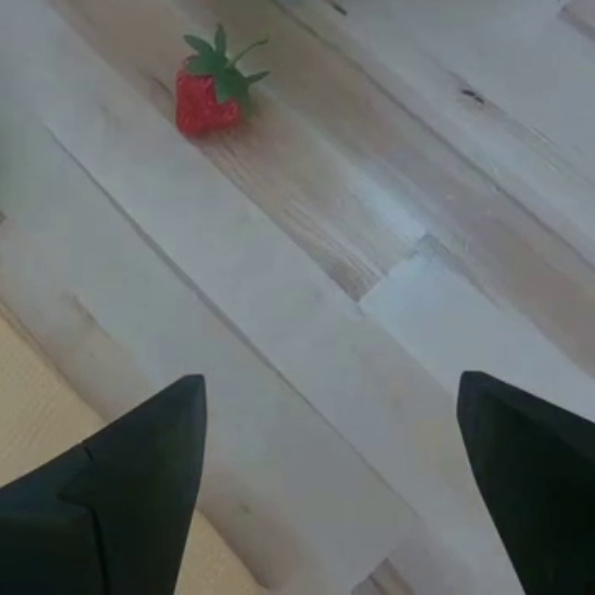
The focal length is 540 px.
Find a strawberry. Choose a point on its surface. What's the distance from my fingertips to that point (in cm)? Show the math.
Where the fingertips would meet: pixel (335, 391), depth ≈ 10.9 cm
Strawberry: pixel (212, 85), depth ≈ 22.3 cm
Ahead = object depth − fingertip depth = 22.3 − 10.9 = 11.4 cm
Right of the fingertips ≈ -4.0 cm
Down from the fingertips ≈ -10.8 cm
Total distance = √(ahead² + right² + down²) = √(11.4² + (-4.0)² + (-10.8)²) = 16.2 cm
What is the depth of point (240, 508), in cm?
22.2
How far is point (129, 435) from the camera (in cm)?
7.6
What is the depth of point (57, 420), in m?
0.224
